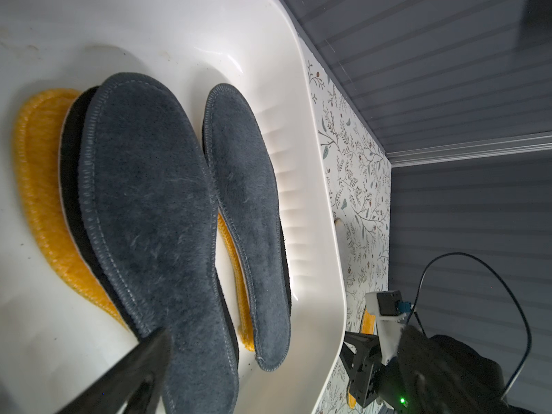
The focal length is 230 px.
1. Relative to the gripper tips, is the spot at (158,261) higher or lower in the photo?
higher
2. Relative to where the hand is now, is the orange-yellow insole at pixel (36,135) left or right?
left
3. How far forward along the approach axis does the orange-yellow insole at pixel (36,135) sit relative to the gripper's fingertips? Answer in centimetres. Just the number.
6
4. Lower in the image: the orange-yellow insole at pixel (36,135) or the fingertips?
the fingertips
